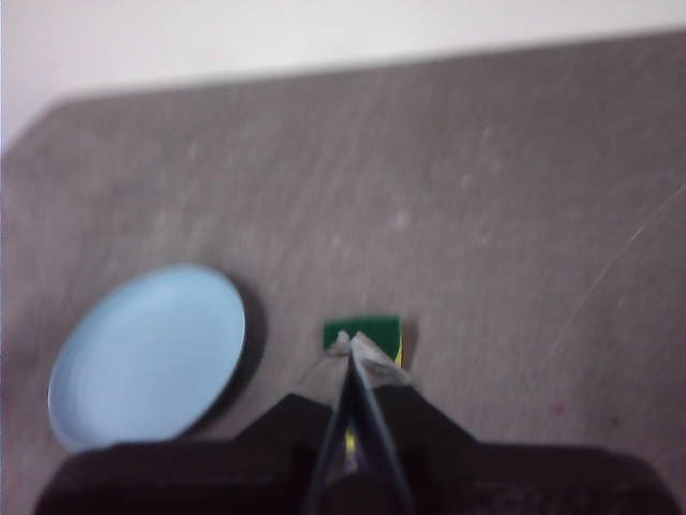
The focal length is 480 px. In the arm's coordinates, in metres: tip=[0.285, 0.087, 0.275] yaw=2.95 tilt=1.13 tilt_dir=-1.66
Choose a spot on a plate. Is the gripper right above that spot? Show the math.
Plate: at (151, 355)
Spot straight below the gripper: below the picture
Offset right in the picture ≈ -0.256 m
Offset up in the picture ≈ 0.181 m
Picture right, in the arm's axes = (cos(yaw), sin(yaw)) = (cos(2.95), sin(2.95)) = (-0.982, 0.190)
Picture up, in the arm's axes = (-sin(yaw), cos(yaw)) = (-0.190, -0.982)
Move = offset right * picture right + offset up * picture up = -0.256 * (-0.982, 0.190) + 0.181 * (-0.190, -0.982) = (0.217, -0.226) m
Goal = tip + move = (0.285, 0.087) + (0.217, -0.226) = (0.502, -0.139) m
Length of the move = sqrt(0.217^2 + (-0.226)^2) = 0.313 m
Lined up (within 0.02 m)? 0.313 >= 0.02, so no
